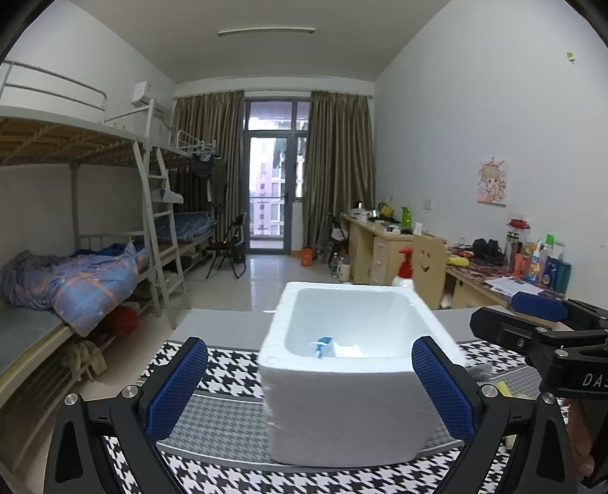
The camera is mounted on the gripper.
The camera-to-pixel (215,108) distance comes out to three hundred thirty-nine centimetres.
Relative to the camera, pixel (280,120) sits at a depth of three hundred seventy-three centimetres.
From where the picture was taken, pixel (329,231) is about three hundred fifty-seven centimetres away.
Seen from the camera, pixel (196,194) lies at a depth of three hundred sixty-four centimetres.
